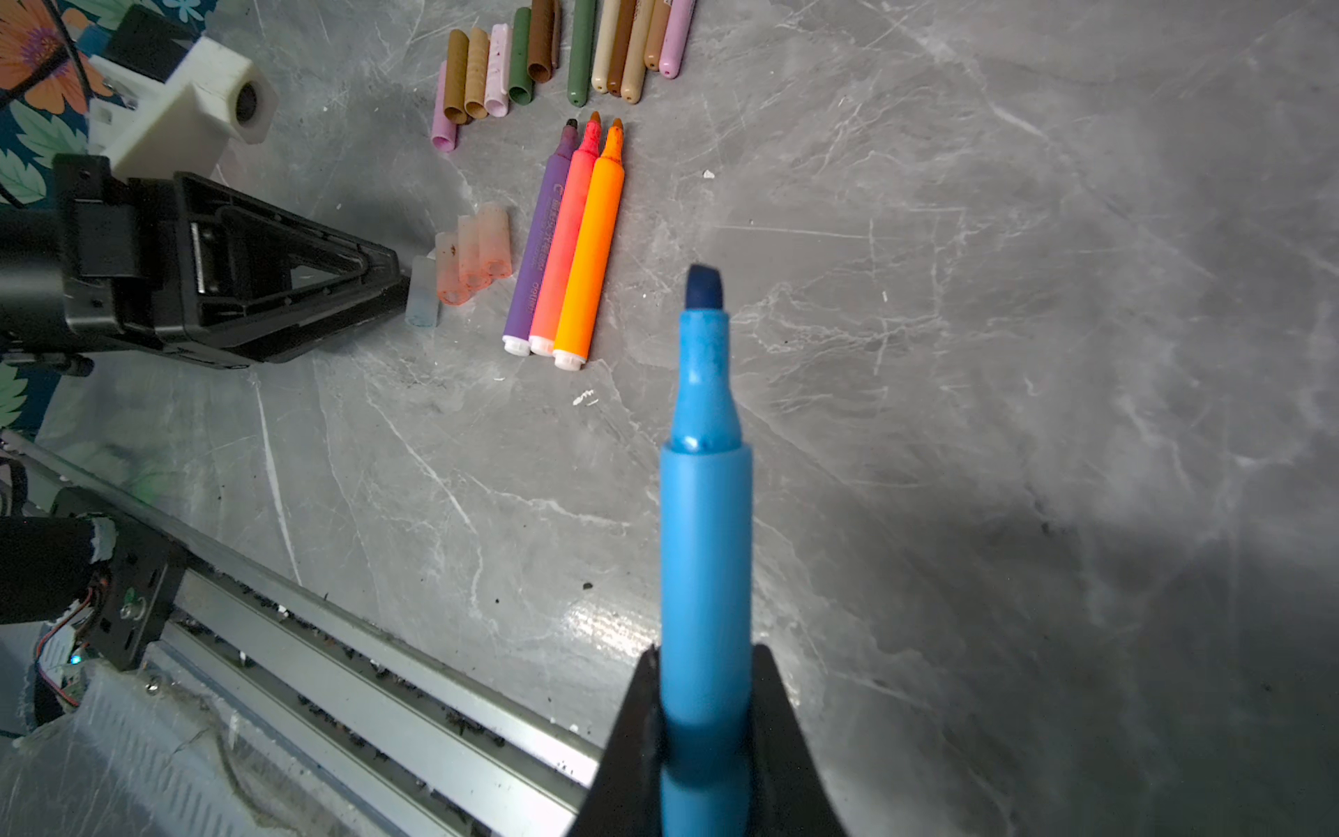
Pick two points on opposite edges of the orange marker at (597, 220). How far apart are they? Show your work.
True size ≈ 12.3 cm
Opposite edges: (567, 369), (619, 119)
Size in pixels = √((619 - 567)² + (369 - 119)²) = 255 px
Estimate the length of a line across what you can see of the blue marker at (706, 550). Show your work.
True size ≈ 1.3 cm
Opposite edges: (661, 550), (750, 551)
Size in pixels = √((750 - 661)² + (551 - 550)²) = 89 px
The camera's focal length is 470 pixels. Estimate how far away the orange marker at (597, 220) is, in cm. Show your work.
Distance from the camera = focal length · true size / size in pixels = 470 · 12.3 / 255 = 22.7 cm
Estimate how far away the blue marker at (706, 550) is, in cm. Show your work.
Distance from the camera = focal length · true size / size in pixels = 470 · 1.3 / 89 = 6.9 cm
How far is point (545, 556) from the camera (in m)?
0.21
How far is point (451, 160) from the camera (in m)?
0.30
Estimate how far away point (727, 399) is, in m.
0.07
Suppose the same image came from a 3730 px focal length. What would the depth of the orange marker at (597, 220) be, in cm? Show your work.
Distance from the camera = focal length · true size / size in pixels = 3730 · 12.3 / 255 = 179.9 cm
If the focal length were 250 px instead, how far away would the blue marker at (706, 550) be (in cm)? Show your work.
Distance from the camera = focal length · true size / size in pixels = 250 · 1.3 / 89 = 3.7 cm
